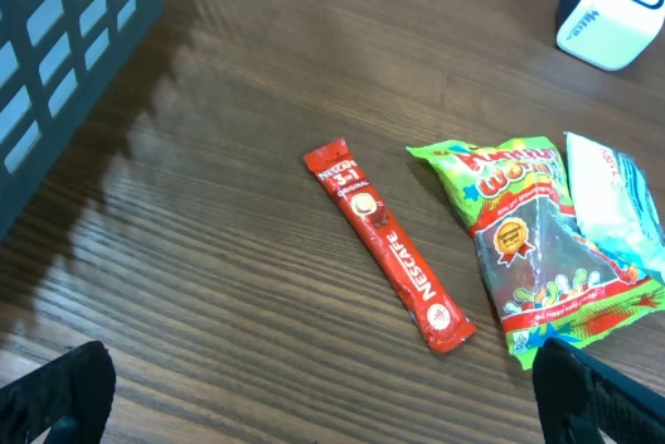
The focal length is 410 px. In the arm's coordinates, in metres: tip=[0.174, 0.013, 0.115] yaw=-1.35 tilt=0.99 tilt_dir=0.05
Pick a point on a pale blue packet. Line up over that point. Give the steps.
Pale blue packet: pixel (617, 206)
Spot straight below the gripper: (257, 408)
Offset right in the image ≈ 0.251 m
Offset up in the image ≈ 0.139 m
Image right, in the arm's axes = (cos(yaw), sin(yaw)) = (cos(-1.35), sin(-1.35)) = (0.219, -0.976)
Image up, in the arm's axes = (-sin(yaw), cos(yaw)) = (0.976, 0.219)
Move = offset right × image right + offset up × image up = 0.251 × (0.219, -0.976) + 0.139 × (0.976, 0.219) = (0.191, -0.215) m
Target = tip + move = (0.174, 0.013) + (0.191, -0.215) = (0.365, -0.202) m
Length of the move = √(0.191² + (-0.215)²) = 0.288 m
Already lined up (within 0.02 m)? 0.288 ≥ 0.02, so no
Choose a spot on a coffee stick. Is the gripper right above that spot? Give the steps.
Coffee stick: pixel (389, 247)
Spot straight below the gripper: (257, 408)
Offset right in the image ≈ 0.075 m
Offset up in the image ≈ 0.095 m
Image right, in the arm's axes = (cos(yaw), sin(yaw)) = (cos(-1.35), sin(-1.35)) = (0.219, -0.976)
Image up, in the arm's axes = (-sin(yaw), cos(yaw)) = (0.976, 0.219)
Move = offset right × image right + offset up × image up = 0.075 × (0.219, -0.976) + 0.095 × (0.976, 0.219) = (0.109, -0.052) m
Target = tip + move = (0.174, 0.013) + (0.109, -0.052) = (0.283, -0.039) m
Length of the move = √(0.109² + (-0.052)²) = 0.121 m
Lined up (within 0.02 m)? 0.121 ≥ 0.02, so no
